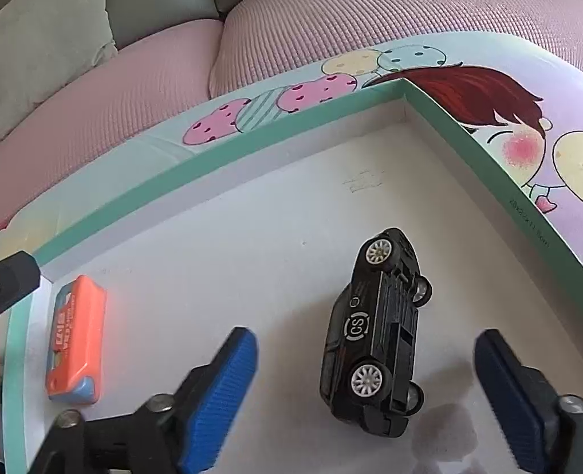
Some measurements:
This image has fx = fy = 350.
Q: Which object lies further away from the lens, pixel (x=192, y=427) or pixel (x=158, y=97)?
A: Pixel (x=158, y=97)
Q: distance camera pixel (x=228, y=249)
A rough figure will do.
A: 18 cm
Q: Please tell me the depth of pixel (x=301, y=320) as seen from the camera. A rough figure will do.
A: 15 cm
Q: How far are pixel (x=228, y=249) and pixel (x=84, y=407) from each other? A rough figure will do.
A: 13 cm
Q: Tell me the distance from the camera to pixel (x=417, y=148). A rough figure will do.
A: 19 cm
Q: In three-dimensional space, how far apart are pixel (x=417, y=148) and pixel (x=302, y=120)? A rough figure will do.
A: 7 cm
